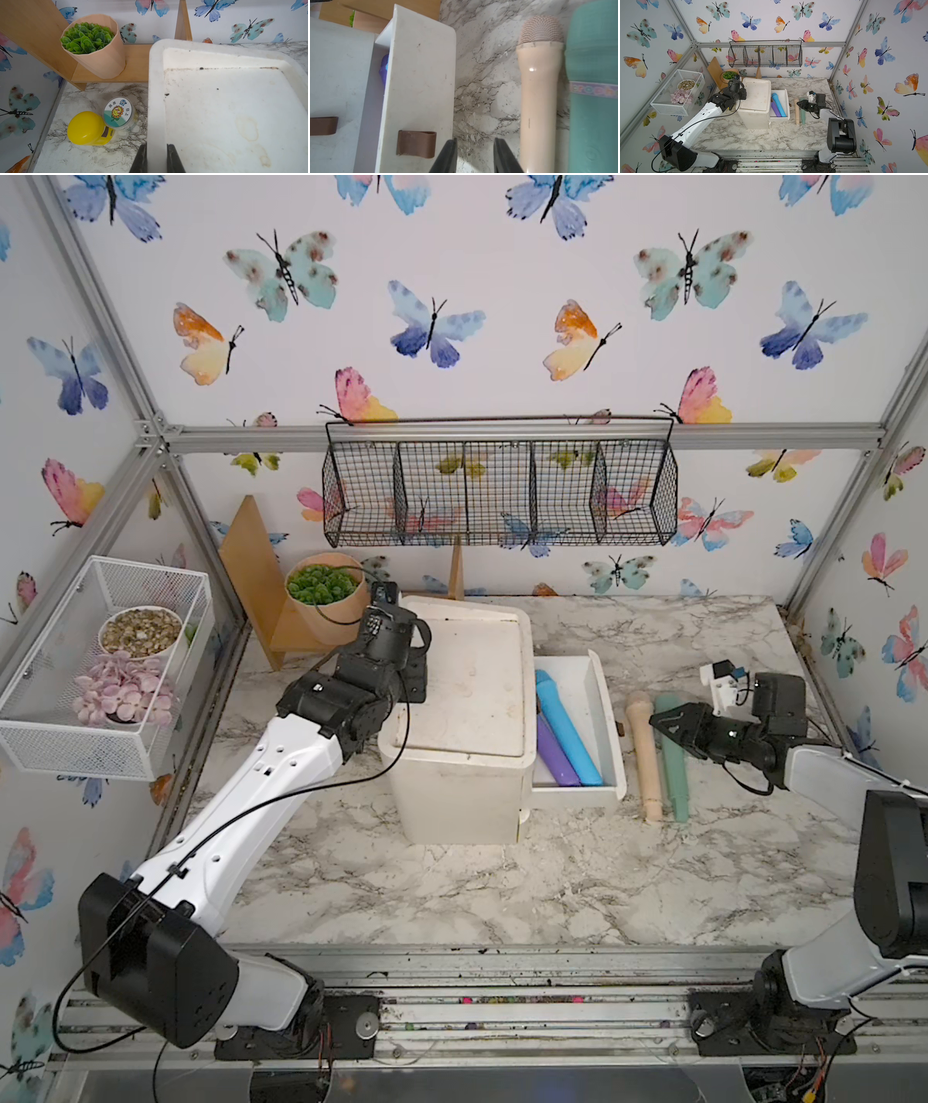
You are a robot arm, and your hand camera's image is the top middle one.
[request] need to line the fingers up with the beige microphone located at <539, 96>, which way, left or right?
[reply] right
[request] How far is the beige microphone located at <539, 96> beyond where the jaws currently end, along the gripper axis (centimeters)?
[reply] approximately 5.0cm
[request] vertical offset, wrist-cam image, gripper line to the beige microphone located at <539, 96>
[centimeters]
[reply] 0.3cm up
